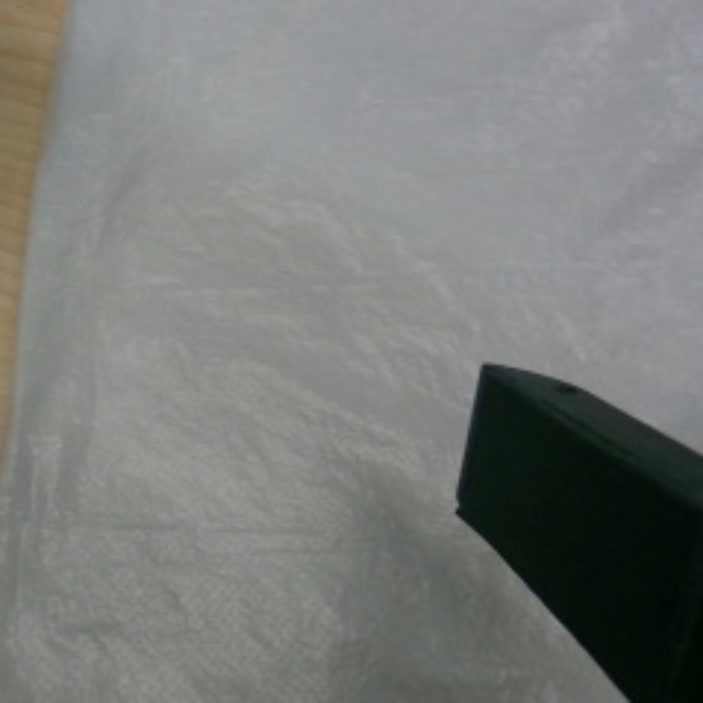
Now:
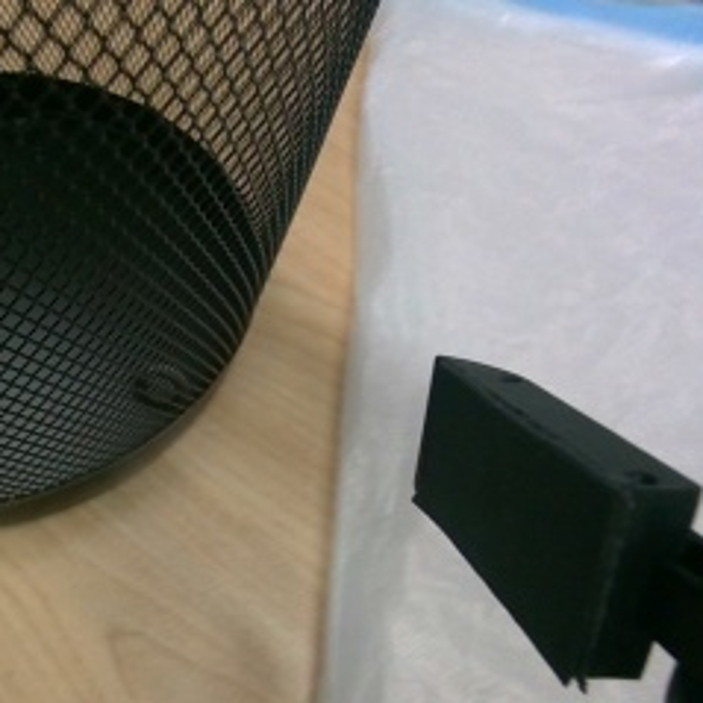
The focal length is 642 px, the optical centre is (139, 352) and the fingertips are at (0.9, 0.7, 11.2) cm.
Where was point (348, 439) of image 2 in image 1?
[46, 151]
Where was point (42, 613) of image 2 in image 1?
out of view
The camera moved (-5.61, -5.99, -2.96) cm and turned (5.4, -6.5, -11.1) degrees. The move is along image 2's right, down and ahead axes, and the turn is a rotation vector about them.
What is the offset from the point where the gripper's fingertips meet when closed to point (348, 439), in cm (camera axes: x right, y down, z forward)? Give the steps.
Match in image 1: (46, 151)
Lens distortion: small
Without the rotation = (46, 151) rotated by (-5.4, 6.5, 11.1) degrees = (154, 210)
Disparity in y = 210 − 439 = -229 px
Pixels from centre = 210 − 352 = -142 px
Depth = (focal length × move down − pixels from centre × move ahead) ÷ disparity = (642 × (-5.99) − (-142) × (-2.96)) ÷ (-229) = (-3845.58 − 420.32) ÷ (-229) = -4265.9 ÷ (-229) = 18.6 cm
Right of the camera = (x − centre x) × depth ÷ focal length = (348 − 139) × 18.6 ÷ 642 = 6.1 cm
Down from the camera = (y − centre y) × depth ÷ focal length = (439 − 352) × 18.6 ÷ 642 = 2.5 cm
From the fingertips = (right, down, depth) − fingertips = (6.1, 2.5, 18.6) − (0.9, 0.7, 11.2) = (5.2, 1.8, 7.4) cm
Would closing now pinch that exact spot? no
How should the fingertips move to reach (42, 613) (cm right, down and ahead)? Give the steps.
Match in image 1: out of view, so can't triangulate
Depth ≈ 16.2 cm
Right of the camera = (x − centre x) × depth ÷ focal length = (42 − 139) × 16.2 ÷ 642 = -2.4 cm
Down from the camera = (y − centre y) × depth ÷ focal length = (613 − 352) × 16.2 ÷ 642 = 6.6 cm
From the fingertips = (right, down, depth) − fingertips = (-2.4, 6.6, 16.2) − (0.9, 0.7, 11.2) = (-3.3, 5.9, 5.0) cm
Would closing now pinch that exact spot? no
